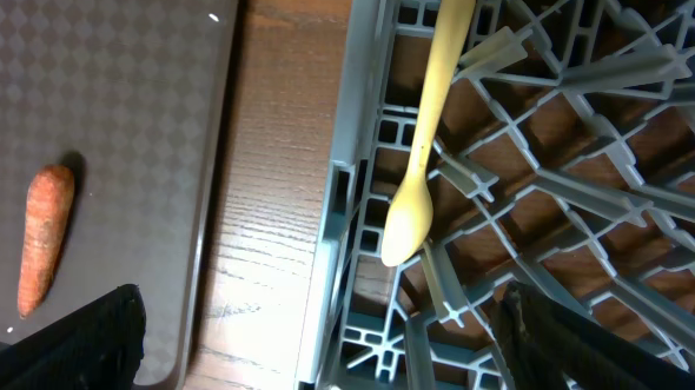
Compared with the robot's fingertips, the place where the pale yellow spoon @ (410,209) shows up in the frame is higher.
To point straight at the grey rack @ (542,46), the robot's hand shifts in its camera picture up.
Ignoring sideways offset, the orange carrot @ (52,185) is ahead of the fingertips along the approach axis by 0.16 m.
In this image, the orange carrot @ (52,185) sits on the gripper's left.
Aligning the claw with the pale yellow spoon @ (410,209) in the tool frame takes 0.05 m to the right and 0.03 m down.
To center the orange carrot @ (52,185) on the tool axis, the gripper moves 0.18 m to the left and 0.04 m down.
